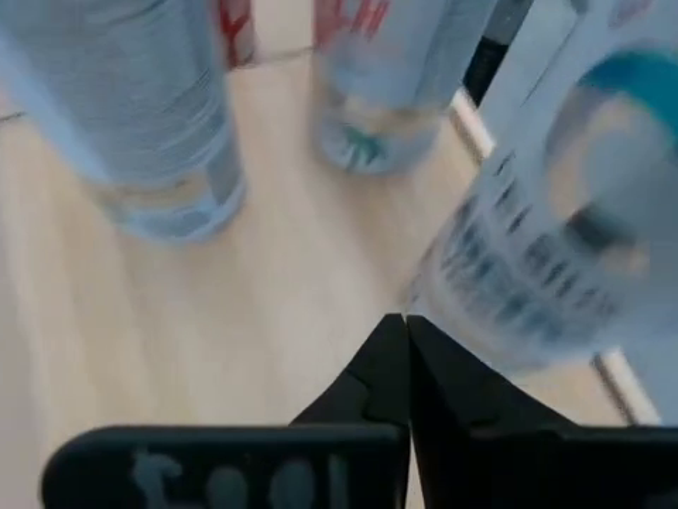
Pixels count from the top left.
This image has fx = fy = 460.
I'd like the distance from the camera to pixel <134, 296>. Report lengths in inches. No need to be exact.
7in
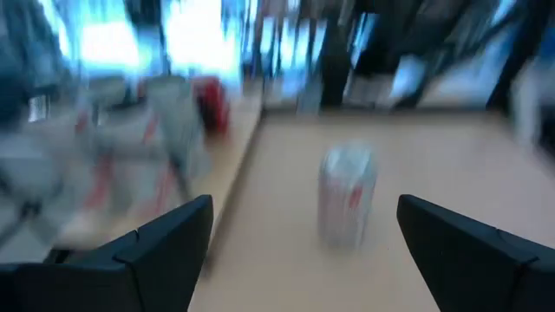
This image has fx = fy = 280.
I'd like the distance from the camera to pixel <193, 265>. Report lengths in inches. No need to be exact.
4in
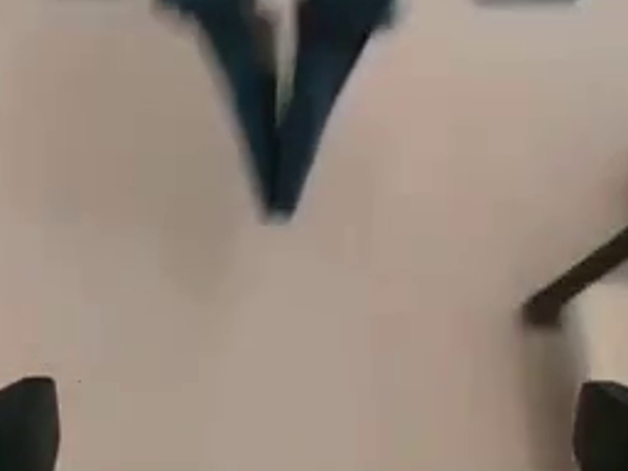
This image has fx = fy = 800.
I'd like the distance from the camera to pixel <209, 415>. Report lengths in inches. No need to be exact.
12in
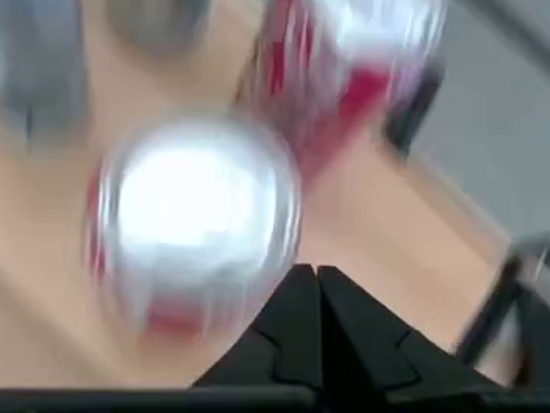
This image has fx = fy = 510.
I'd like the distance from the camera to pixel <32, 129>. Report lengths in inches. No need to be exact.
9in
